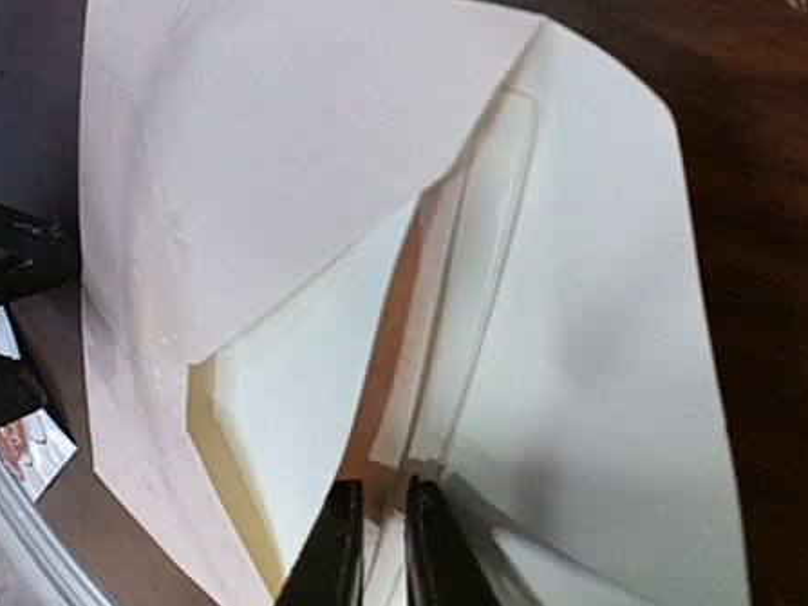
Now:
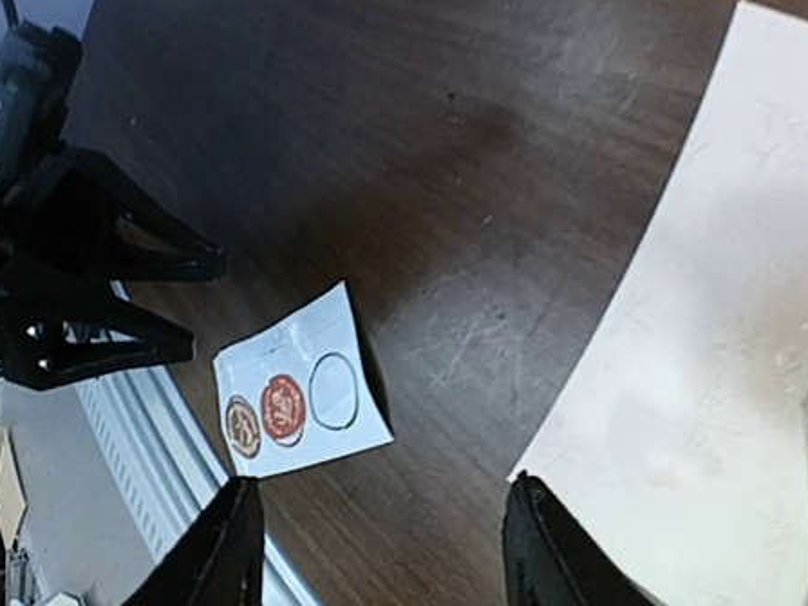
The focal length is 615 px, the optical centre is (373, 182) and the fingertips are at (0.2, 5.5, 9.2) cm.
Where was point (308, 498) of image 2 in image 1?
[66, 512]
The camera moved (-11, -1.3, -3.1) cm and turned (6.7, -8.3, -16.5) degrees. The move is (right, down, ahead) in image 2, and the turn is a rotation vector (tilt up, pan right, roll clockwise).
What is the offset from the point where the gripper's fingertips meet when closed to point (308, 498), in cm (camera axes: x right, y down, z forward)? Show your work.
In image 1: (66, 512)
Lens distortion: too large to triangulate
Estimated depth: about 24.7 cm
Right of the camera: about -2.9 cm
Down from the camera: about 14.0 cm
From the fingertips = (right, down, depth) - fingertips = (-2.9, 14.0, 24.7) - (0.2, 5.5, 9.2) = (-3.1, 8.5, 15.5) cm
Would the fingertips close on that exact spot? no
